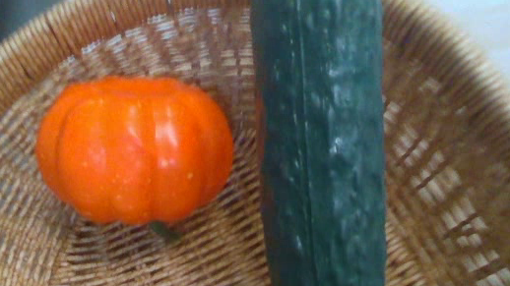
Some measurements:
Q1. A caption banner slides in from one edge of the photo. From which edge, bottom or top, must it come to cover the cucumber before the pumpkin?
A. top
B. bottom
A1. B. bottom

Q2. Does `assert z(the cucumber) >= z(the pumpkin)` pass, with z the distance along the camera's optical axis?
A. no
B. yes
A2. A. no

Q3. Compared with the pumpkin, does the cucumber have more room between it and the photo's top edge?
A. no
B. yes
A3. B. yes

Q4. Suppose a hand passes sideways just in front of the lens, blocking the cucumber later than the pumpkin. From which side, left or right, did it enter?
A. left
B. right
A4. A. left

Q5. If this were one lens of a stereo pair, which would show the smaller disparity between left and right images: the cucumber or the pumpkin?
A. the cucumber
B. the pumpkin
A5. B. the pumpkin

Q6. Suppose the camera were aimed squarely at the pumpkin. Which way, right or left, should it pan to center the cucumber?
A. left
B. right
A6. B. right

